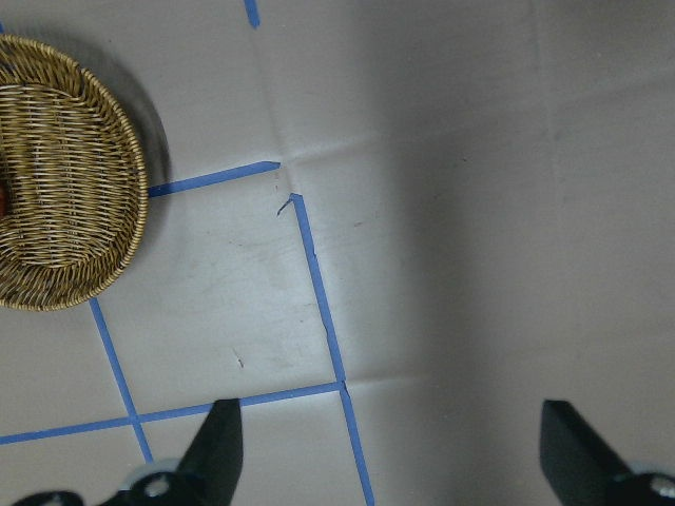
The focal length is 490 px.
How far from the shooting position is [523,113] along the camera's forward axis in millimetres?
435

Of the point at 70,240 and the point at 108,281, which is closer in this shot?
the point at 108,281

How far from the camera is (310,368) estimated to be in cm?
51.0

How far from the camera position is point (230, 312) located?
19.76 inches

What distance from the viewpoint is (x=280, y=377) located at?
1.691ft

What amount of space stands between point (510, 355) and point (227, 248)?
11.91 inches

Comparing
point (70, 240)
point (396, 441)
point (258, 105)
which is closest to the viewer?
point (258, 105)

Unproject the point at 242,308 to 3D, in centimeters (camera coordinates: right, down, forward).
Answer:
(-10.1, 5.5, 50.0)

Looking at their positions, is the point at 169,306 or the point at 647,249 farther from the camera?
the point at 169,306

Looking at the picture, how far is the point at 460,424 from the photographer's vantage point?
51.2cm

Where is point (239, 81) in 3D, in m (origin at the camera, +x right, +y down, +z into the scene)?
(-0.092, -0.159, 0.447)

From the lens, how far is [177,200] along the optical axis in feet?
1.568

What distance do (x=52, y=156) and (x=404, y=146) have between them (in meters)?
0.338

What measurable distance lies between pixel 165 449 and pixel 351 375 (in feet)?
0.758

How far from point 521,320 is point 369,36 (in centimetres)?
30.3

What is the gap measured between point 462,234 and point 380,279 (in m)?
0.090

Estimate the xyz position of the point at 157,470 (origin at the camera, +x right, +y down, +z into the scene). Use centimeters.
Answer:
(-20.2, 23.9, 54.1)

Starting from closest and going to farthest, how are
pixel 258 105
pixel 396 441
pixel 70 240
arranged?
pixel 258 105 → pixel 70 240 → pixel 396 441

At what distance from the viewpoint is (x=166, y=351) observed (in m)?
0.518

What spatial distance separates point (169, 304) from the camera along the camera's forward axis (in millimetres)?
505

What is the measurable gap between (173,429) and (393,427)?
9.53 inches

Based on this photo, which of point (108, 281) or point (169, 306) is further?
point (169, 306)

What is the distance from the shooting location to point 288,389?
518mm
